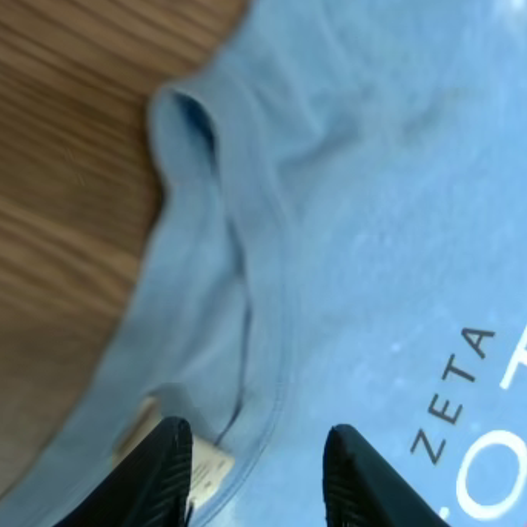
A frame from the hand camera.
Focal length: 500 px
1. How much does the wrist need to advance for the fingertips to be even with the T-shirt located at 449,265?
107 millimeters.
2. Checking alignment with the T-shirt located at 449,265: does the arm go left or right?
Should be right.
